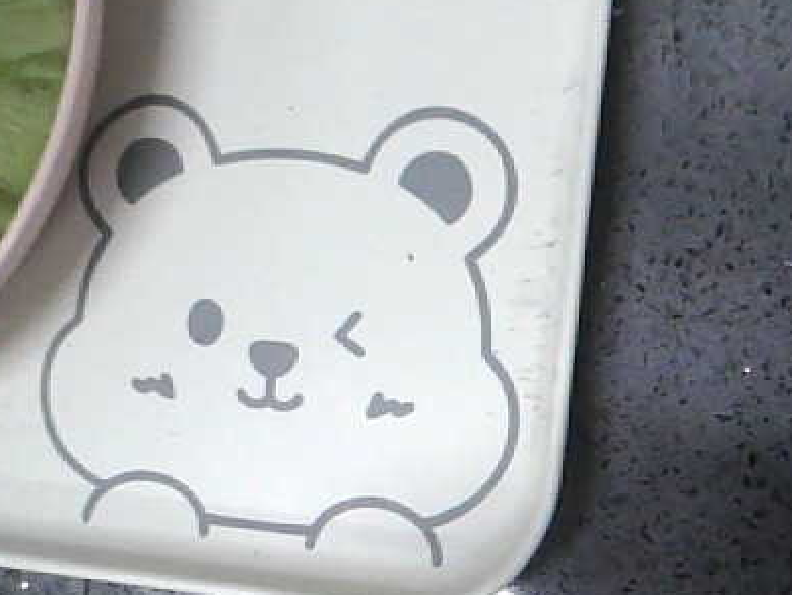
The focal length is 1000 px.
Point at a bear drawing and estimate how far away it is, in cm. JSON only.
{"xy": [275, 350], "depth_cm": 22.7}
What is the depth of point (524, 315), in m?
0.21
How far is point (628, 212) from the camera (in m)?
0.21
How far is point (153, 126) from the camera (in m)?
0.23
